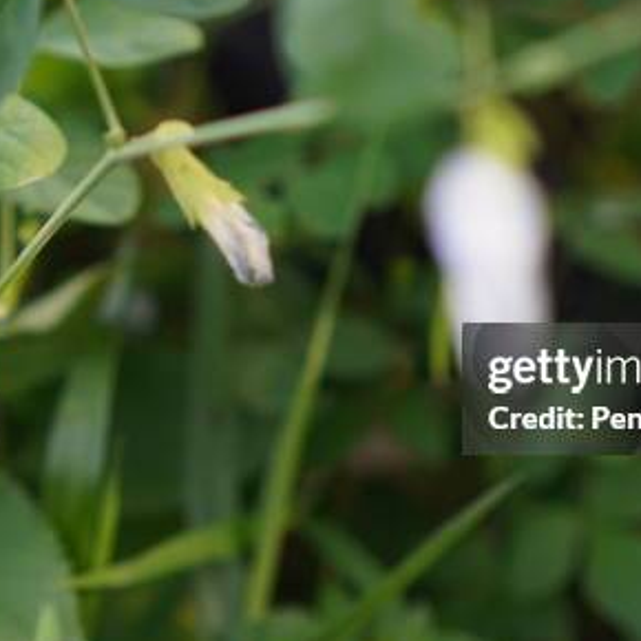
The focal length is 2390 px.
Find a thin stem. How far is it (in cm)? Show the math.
Position in the image: (303, 412)
Endpoints: (250, 620), (374, 142)
Apparent size = sqrt((374 - 250)**2 + (620 - 142)**2) = 494 px
Actual size ~ 12.4 cm
Distance from the camera = focal length * actual size / apparent size = 2390 * 12.4 / 494 = 60.0 cm
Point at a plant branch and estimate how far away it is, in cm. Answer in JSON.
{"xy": [151, 146], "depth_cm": 46.7}
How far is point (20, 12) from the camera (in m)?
0.464
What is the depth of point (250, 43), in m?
0.806
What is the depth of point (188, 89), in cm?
77.1
